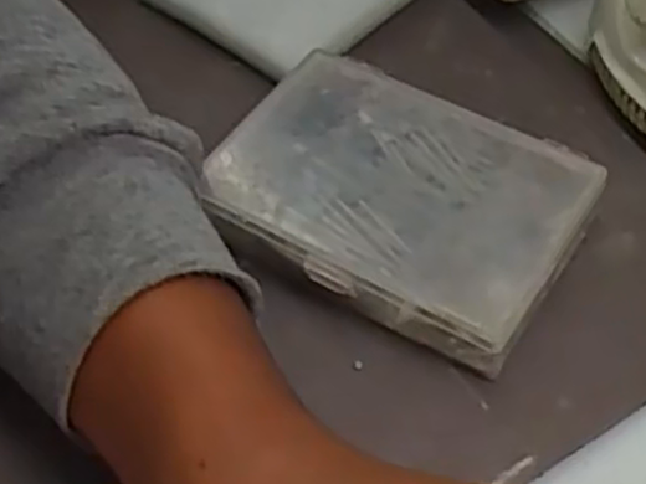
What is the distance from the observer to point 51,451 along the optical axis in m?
0.287

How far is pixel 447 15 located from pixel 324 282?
0.148m

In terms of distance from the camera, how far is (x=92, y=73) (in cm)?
29.5

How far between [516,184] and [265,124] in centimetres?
8.8

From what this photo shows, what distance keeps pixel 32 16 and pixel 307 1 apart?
11.4 cm

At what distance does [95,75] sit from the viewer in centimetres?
29.5

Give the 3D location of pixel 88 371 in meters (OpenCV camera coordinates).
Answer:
(-0.057, 0.032, 0.244)

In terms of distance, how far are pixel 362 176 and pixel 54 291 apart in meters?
0.110

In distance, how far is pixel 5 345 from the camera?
270 mm

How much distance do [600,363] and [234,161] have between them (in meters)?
0.135

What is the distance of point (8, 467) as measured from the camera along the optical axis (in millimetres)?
287

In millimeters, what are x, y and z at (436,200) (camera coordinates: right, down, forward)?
(38, -14, 313)

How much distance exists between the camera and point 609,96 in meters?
0.341

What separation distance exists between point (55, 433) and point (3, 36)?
118mm

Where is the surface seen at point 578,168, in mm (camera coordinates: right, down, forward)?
(84, -24, 303)

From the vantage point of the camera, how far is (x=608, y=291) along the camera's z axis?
0.302 meters

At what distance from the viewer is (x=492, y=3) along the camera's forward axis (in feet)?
1.239

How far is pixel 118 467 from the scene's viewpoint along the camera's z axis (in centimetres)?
24.4
